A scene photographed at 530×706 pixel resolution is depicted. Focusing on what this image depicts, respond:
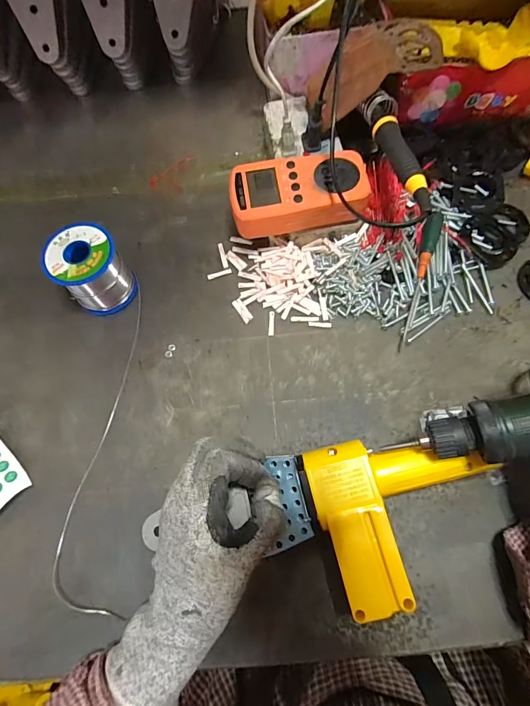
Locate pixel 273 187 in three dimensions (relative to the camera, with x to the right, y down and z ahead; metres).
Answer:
(0.008, -0.156, 0.351)

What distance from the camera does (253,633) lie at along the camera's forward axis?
0.934 ft

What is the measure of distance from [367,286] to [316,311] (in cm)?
5.8

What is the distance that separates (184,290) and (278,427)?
17.3 centimetres

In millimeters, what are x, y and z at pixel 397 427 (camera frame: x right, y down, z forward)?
(119, 67, 335)

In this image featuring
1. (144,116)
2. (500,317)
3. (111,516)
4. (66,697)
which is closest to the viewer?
(66,697)

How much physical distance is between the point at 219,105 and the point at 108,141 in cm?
15.1

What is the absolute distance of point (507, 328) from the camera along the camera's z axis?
36.0 cm

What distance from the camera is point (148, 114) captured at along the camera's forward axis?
496 millimetres

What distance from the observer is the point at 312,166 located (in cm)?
35.2

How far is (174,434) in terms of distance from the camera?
343 millimetres

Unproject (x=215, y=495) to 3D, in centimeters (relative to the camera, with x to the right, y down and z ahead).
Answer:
(-3.2, 9.3, 24.3)

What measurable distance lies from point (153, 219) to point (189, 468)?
29.8 centimetres

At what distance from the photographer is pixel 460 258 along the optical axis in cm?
38.2

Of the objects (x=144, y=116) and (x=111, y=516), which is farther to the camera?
(x=144, y=116)

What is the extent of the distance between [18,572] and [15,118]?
0.549 meters

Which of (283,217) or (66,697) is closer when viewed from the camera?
(66,697)

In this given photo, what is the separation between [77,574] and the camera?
11.90 inches

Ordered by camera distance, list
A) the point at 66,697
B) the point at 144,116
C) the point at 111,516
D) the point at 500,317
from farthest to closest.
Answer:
the point at 144,116, the point at 500,317, the point at 111,516, the point at 66,697

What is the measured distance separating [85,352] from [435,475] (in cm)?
33.4

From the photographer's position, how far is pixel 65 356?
0.373m

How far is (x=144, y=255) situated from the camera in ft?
1.347

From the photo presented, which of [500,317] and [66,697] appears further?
[500,317]
